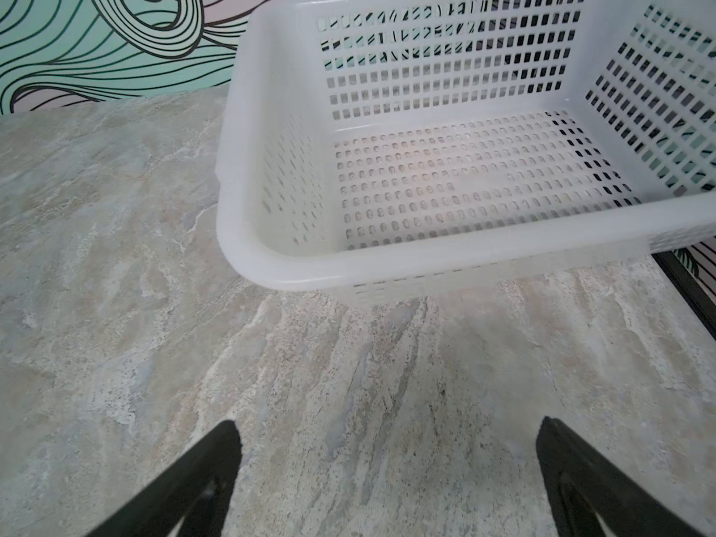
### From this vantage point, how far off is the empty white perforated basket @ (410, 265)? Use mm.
The camera is 113 mm from the empty white perforated basket @ (410, 265).

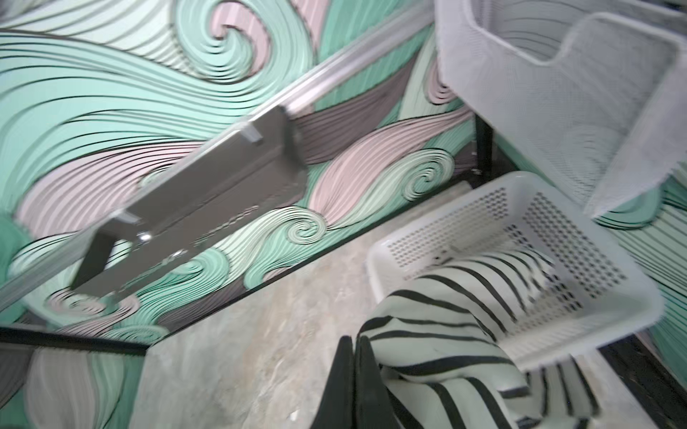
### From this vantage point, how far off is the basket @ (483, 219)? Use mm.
The camera is 506 mm from the basket @ (483, 219).

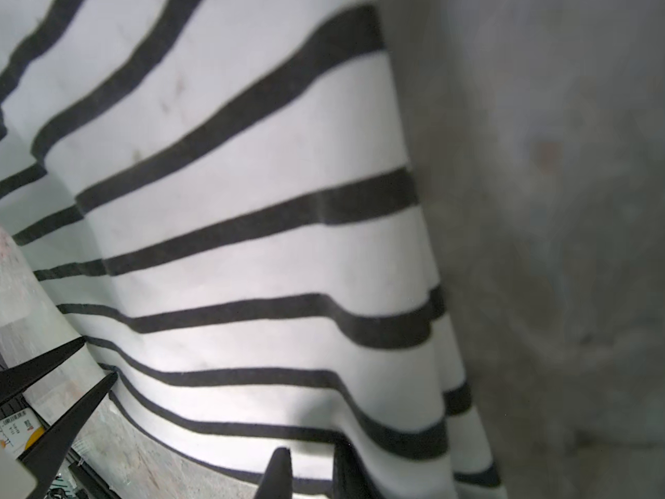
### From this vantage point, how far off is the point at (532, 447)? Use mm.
The camera is 65 mm from the point at (532, 447).

